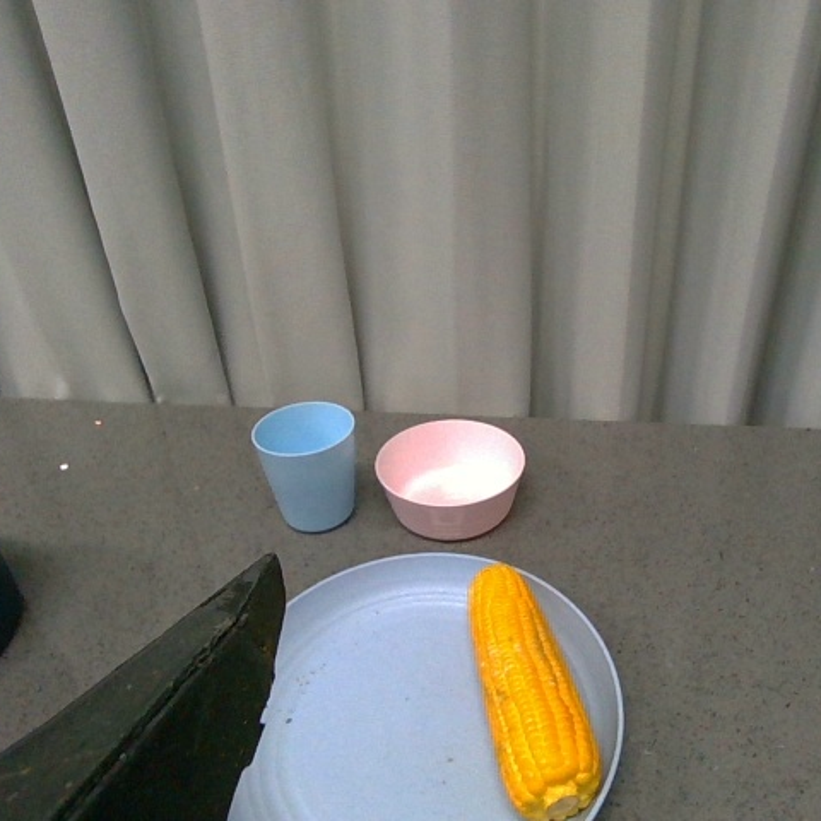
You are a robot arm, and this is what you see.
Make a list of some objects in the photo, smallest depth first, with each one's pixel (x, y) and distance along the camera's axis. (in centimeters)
- yellow corn cob: [544, 741], 33.1 cm
- white plate: [373, 710], 39.7 cm
- blue cup: [307, 450], 55.7 cm
- pink bowl: [448, 479], 59.2 cm

